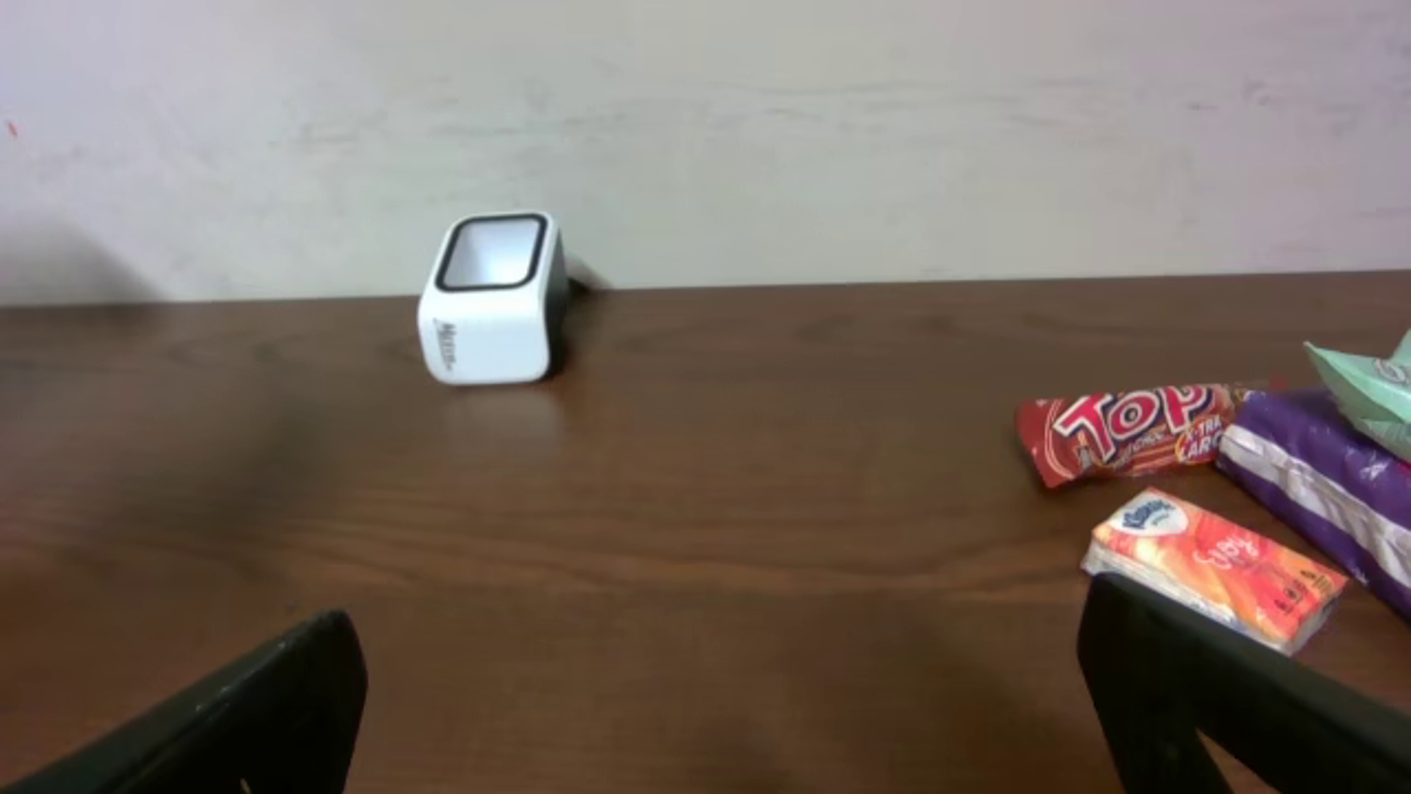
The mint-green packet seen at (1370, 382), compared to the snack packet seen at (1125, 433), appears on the right side in the image.
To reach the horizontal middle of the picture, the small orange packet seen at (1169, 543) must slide left.
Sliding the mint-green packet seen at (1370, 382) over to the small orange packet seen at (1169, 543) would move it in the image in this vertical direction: down.
